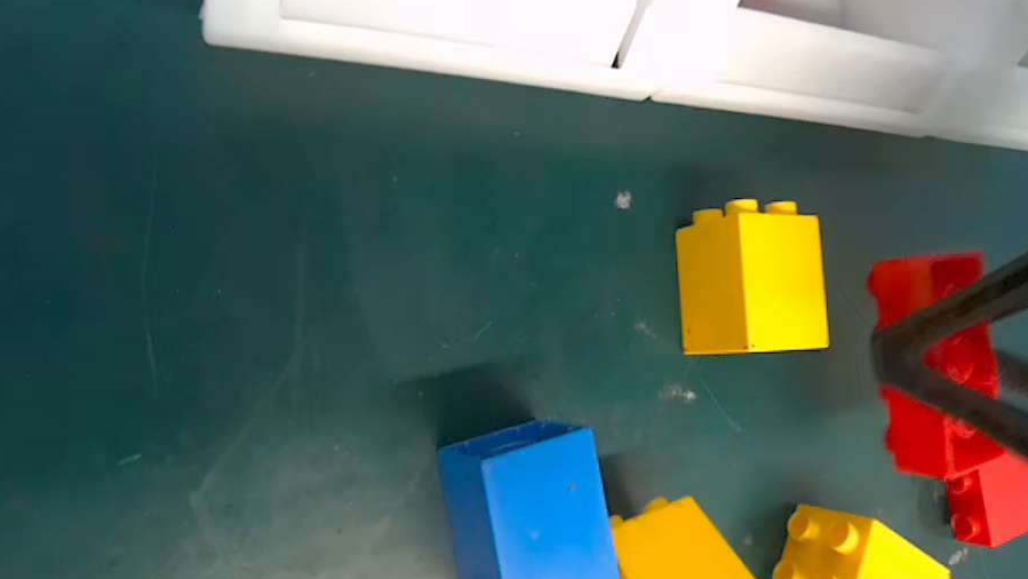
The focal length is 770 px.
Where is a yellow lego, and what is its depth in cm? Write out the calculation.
Position in the image: (746, 259)
Endpoints: (679, 281), (822, 271)
Span in the image = sqrt((822 - 679)^2 + (281 - 271)^2) = 143 px
True span ≈ 4.3 cm
Depth = focal length * true span / span in the image = 770 * 4.3 / 143 = 23.2 cm
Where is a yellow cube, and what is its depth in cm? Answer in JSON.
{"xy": [853, 573], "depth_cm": 23.2}
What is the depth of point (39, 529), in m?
0.167
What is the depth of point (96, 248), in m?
0.179
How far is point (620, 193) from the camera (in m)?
0.244
